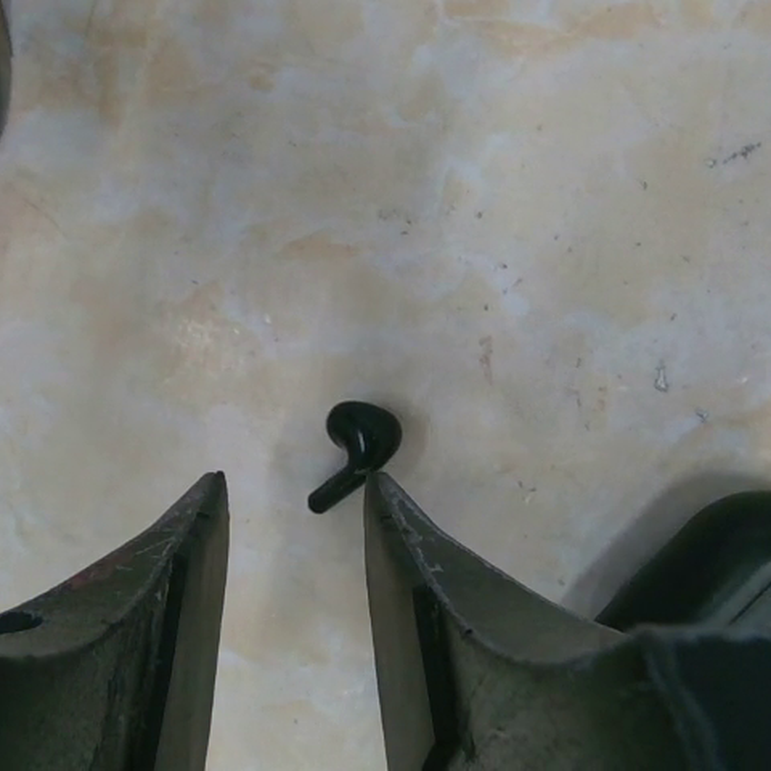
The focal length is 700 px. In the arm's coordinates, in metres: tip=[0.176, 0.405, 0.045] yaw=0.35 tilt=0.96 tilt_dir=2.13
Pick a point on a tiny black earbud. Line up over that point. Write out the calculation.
Tiny black earbud: pixel (358, 424)
Spot straight below the gripper: (327, 478)
Offset right in the picture: about 0.009 m
Offset up in the picture: about 0.014 m
Picture right, in the arm's axes = (cos(yaw), sin(yaw)) = (cos(0.35), sin(0.35)) = (0.939, 0.343)
Picture up, in the arm's axes = (-sin(yaw), cos(yaw)) = (-0.343, 0.939)
Move = offset right * picture right + offset up * picture up = 0.009 * (0.939, 0.343) + 0.014 * (-0.343, 0.939) = (0.004, 0.016) m
New position = tip + move = (0.176, 0.405) + (0.004, 0.016) = (0.180, 0.421) m
Length of the move = sqrt(0.004^2 + 0.016^2) = 0.016 m
Already lined up (within 0.02 m)? 0.016 < 0.02, so yes
